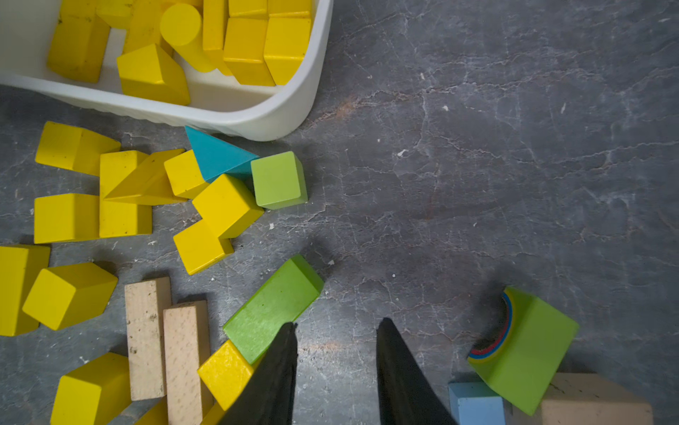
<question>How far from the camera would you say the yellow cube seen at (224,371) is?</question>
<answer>150 mm</answer>
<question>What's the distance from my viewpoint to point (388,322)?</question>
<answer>93 mm</answer>
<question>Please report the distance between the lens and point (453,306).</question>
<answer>172 mm</answer>
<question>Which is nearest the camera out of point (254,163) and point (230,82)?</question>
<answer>point (254,163)</answer>
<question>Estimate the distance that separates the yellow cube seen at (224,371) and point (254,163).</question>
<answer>125 mm</answer>
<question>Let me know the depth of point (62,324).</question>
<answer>160 mm</answer>
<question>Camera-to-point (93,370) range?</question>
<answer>163 mm</answer>
